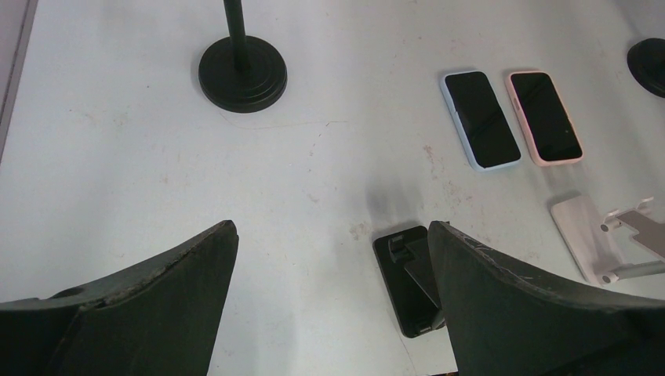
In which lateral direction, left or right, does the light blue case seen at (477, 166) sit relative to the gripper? Right
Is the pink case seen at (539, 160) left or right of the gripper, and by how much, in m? Right 0.28 m
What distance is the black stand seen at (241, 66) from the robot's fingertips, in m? 0.34 m
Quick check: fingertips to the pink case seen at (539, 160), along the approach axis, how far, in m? 0.24 m
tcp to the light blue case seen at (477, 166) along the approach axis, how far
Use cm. 22 cm
